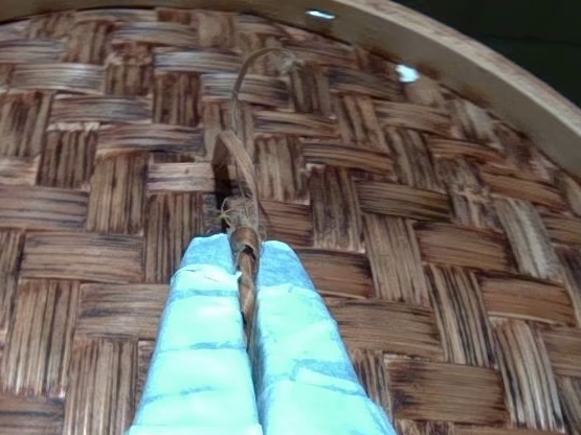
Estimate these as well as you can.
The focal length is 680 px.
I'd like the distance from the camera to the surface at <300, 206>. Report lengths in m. 0.193 m.
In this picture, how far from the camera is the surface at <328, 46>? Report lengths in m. 0.240 m.
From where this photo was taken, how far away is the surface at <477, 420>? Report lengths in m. 0.159 m.
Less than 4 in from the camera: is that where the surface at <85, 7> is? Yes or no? No.
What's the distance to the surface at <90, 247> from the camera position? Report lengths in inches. 6.6 in.
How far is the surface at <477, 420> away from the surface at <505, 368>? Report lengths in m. 0.017 m.
